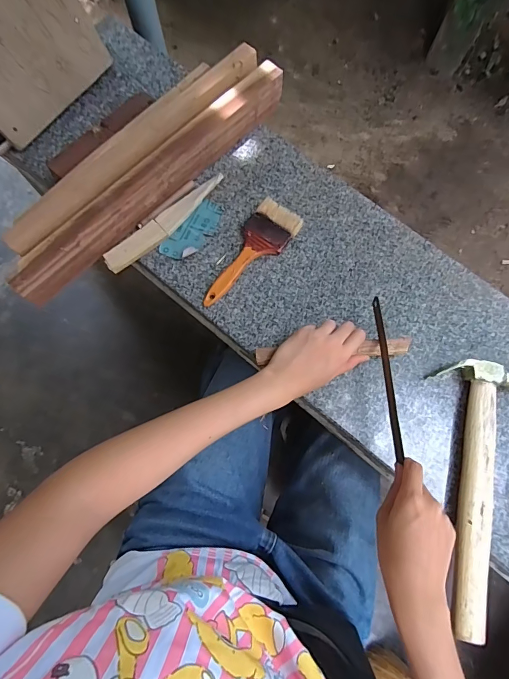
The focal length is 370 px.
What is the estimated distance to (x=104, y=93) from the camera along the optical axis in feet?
2.054

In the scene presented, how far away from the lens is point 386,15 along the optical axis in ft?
6.465

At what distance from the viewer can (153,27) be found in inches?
30.98

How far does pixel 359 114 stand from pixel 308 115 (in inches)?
9.84

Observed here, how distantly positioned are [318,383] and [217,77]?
0.458m

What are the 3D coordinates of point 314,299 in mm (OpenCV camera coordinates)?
(86, -54, 524)

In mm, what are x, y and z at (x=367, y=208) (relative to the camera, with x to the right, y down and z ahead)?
(170, -195, 564)

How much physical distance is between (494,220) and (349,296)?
1560 mm

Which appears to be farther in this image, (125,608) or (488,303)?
(488,303)

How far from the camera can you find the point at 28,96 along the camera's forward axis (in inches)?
21.98

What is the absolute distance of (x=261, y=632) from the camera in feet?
1.145

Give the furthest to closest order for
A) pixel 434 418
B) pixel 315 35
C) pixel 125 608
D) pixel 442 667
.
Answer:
1. pixel 315 35
2. pixel 434 418
3. pixel 442 667
4. pixel 125 608

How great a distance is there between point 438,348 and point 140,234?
44.9 centimetres

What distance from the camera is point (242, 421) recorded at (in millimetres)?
399

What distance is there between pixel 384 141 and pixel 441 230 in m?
0.515

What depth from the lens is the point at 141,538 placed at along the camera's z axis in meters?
0.490

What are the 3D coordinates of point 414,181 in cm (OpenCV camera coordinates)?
(74.0, -72.6, 173.9)

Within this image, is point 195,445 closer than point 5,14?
Yes

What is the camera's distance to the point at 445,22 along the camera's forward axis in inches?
68.21

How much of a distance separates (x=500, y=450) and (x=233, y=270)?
42.0 centimetres

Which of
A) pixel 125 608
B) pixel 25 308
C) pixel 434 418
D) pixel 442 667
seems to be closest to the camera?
pixel 125 608

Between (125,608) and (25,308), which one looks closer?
(125,608)

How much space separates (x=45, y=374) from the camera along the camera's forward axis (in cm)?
109.8
